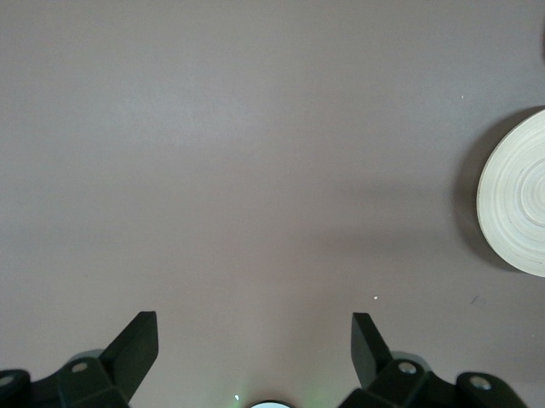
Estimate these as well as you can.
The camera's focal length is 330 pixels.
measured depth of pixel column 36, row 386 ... 10.3 centimeters.
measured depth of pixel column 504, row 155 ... 54.2 centimeters.
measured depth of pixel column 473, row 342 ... 64.6 centimeters.
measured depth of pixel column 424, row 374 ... 10.1 centimeters.
